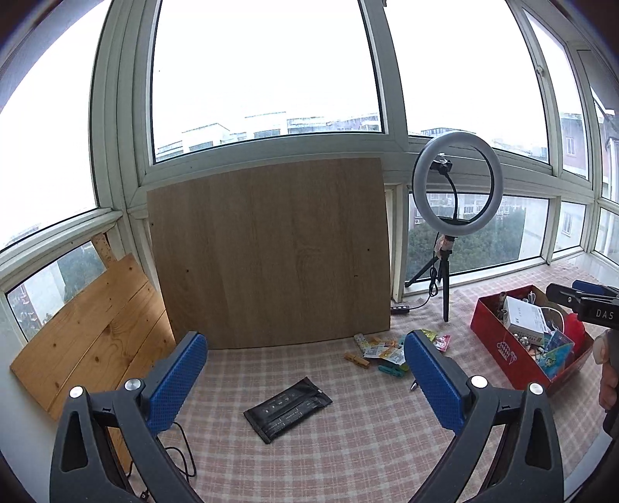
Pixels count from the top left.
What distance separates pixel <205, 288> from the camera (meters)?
About 0.511 m.
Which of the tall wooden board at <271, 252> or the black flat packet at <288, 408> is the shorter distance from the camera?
The black flat packet.
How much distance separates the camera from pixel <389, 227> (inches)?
About 23.6 in.
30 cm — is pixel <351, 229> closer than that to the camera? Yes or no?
No.
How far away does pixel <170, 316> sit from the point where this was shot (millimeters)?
About 520 mm.
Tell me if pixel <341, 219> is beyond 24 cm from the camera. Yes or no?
Yes.
